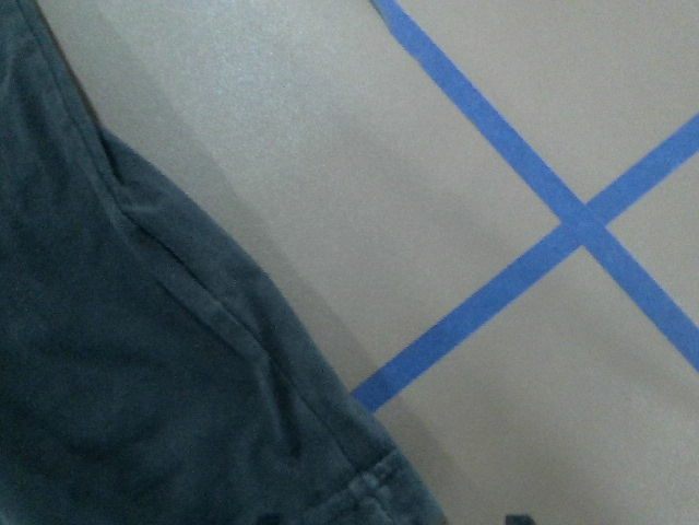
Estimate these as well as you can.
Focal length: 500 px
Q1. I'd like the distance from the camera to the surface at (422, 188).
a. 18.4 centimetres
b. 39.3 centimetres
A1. a

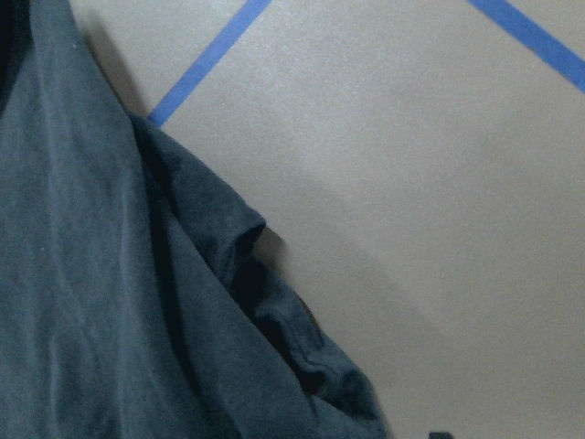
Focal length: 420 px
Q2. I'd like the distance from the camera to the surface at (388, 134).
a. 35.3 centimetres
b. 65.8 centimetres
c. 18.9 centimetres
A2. c

